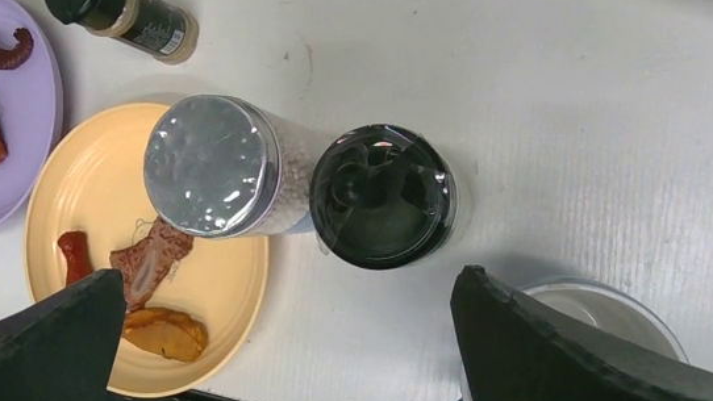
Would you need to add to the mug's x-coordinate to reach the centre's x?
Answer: No
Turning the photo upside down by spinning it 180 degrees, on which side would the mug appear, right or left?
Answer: Left
